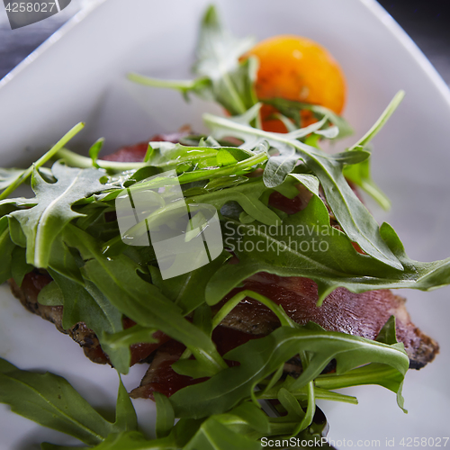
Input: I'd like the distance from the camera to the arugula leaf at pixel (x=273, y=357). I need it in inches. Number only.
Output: 7
